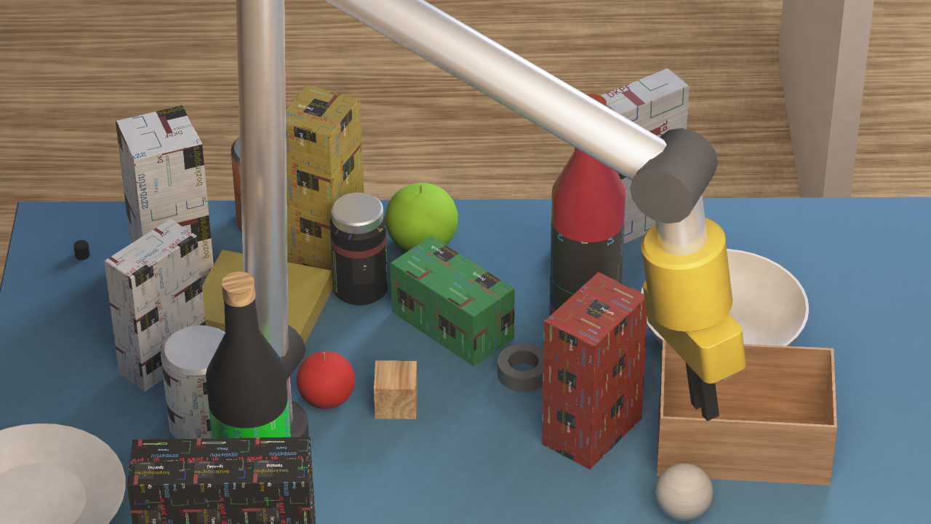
1. Depth comparison between the bin at x=755, y=418 and pixel x=266, y=21: which is farther?
In terms of distance to the camera, between the bin at x=755, y=418 and pixel x=266, y=21 the larger belongs to the bin at x=755, y=418.
2. Between the box at x=452, y=300 and the bin at x=755, y=418, what's the distance, in cm?
The direct distance between the box at x=452, y=300 and the bin at x=755, y=418 works out to 34cm.
3. distance pixel x=266, y=21 and pixel x=305, y=462
[cm]
Measured point to point, pixel x=266, y=21 and pixel x=305, y=462 are 40cm apart.
